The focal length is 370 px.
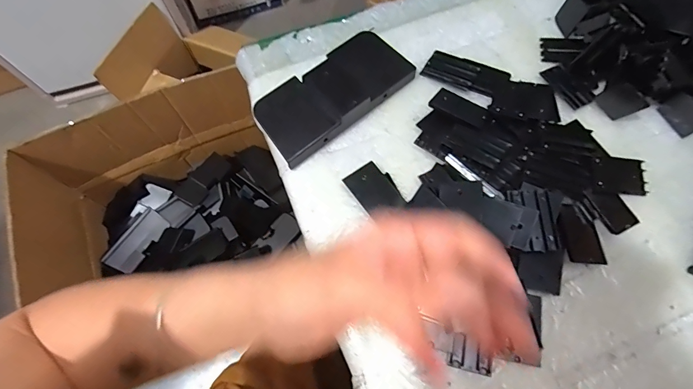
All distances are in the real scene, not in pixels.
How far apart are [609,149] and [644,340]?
0.17 metres

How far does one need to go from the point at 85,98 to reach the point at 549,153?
1556mm

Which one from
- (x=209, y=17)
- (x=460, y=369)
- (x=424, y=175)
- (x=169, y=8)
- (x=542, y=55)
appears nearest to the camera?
(x=460, y=369)

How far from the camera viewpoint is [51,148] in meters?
0.80

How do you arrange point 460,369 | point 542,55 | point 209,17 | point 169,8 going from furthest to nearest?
point 209,17 > point 169,8 > point 542,55 > point 460,369

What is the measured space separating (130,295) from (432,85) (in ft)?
1.08

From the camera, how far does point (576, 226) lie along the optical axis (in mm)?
330

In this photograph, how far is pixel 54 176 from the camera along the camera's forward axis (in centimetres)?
88.4

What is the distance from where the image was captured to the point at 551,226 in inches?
12.47

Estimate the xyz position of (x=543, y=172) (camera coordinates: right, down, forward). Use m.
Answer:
(0.182, -0.020, 0.338)

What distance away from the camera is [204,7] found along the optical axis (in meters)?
1.38

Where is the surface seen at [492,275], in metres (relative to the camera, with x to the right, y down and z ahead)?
(0.073, 0.041, 0.182)

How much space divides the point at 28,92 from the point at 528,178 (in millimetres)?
1766

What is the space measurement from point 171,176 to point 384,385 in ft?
3.19

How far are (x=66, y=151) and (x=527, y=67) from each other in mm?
940

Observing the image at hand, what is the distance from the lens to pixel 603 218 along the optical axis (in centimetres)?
32.8

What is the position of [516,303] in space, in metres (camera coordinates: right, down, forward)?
(0.083, 0.053, 0.180)

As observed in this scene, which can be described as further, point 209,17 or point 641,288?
point 209,17

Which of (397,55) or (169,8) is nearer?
(397,55)

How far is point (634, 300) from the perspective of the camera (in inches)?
12.39

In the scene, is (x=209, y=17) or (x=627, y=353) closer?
(x=627, y=353)

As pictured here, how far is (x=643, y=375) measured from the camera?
0.29 m

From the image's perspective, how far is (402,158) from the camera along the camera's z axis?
1.187 ft
